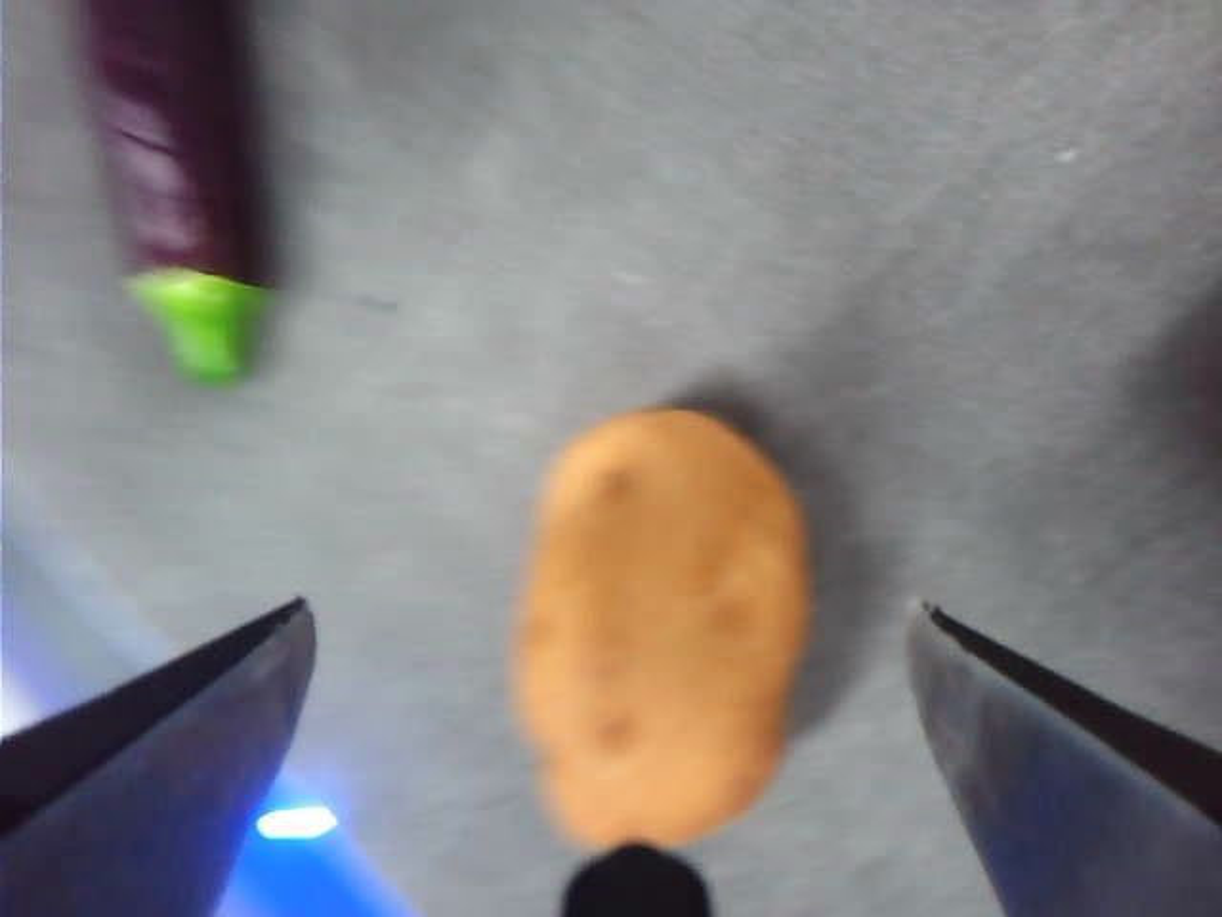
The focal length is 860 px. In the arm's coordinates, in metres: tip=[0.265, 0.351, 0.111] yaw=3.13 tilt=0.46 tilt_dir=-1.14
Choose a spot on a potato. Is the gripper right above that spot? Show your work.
Potato: at (663, 619)
Where the gripper would land: (678, 618)
Error right in the image ≈ -0.003 m
Error up in the image ≈ 0.000 m
Image right, in the arm's axes = (cos(yaw), sin(yaw)) = (cos(3.13), sin(3.13)) = (-1.000, 0.012)
Image up, in the arm's axes = (-sin(yaw), cos(yaw)) = (-0.012, -1.000)
Move = error right * image right + error up * image up = -0.003 * (-1.000, 0.012) + 0.000 * (-0.012, -1.000) = (0.003, 0.000) m
New position = tip + move = (0.265, 0.351) + (0.003, 0.000) = (0.268, 0.351) m
Distance to move = sqrt(0.003^2 + 0.000^2) = 0.003 m
Lined up (within 0.02 m)? 0.003 < 0.02, so yes
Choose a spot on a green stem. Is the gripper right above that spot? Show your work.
Green stem: at (207, 321)
Where the gripper would land: (678, 618)
Error right in the image ≈ -0.135 m
Error up in the image ≈ 0.068 m
Image right, in the arm's axes = (cos(yaw), sin(yaw)) = (cos(3.13), sin(3.13)) = (-1.000, 0.012)
Image up, in the arm's axes = (-sin(yaw), cos(yaw)) = (-0.012, -1.000)
Move = error right * image right + error up * image up = -0.135 * (-1.000, 0.012) + 0.068 * (-0.012, -1.000) = (0.134, -0.070) m
New position = tip + move = (0.265, 0.351) + (0.134, -0.070) = (0.399, 0.281) m
Distance to move = sqrt(0.134^2 + (-0.070)^2) = 0.151 m
Lined up (within 0.02 m)? 0.151 >= 0.02, so no
